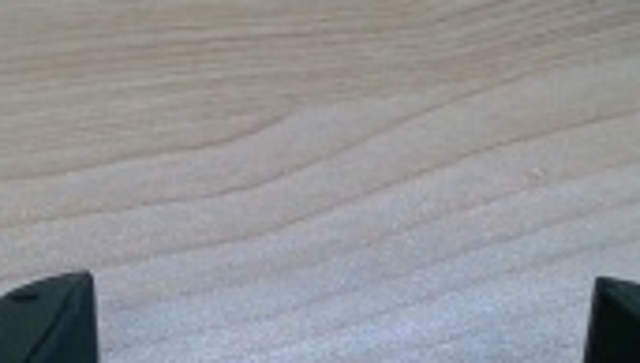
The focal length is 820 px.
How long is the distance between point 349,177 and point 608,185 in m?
0.042

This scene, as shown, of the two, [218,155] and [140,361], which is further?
[218,155]

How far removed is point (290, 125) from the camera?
140 mm

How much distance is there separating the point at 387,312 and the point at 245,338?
0.070 feet

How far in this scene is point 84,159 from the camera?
13.3 cm

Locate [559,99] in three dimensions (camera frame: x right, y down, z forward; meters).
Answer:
(0.041, -0.014, 0.147)

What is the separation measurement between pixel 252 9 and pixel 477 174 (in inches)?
2.06

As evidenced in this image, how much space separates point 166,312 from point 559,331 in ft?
0.190

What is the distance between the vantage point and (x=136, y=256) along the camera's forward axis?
12.3 cm

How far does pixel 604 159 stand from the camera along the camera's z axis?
140mm

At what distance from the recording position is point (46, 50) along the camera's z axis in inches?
5.74

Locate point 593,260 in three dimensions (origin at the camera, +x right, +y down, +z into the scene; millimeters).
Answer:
(42, 13, 128)

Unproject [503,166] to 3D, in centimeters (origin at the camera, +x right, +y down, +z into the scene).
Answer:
(3.0, -0.2, 13.8)

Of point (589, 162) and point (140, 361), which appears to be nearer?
point (140, 361)

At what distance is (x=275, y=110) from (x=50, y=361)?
0.074m

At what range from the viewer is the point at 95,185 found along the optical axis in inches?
5.11

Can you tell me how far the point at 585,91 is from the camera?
148mm

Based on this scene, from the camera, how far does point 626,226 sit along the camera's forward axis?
13.2 centimetres

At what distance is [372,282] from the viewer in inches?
4.84

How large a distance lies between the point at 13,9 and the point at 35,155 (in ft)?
0.114
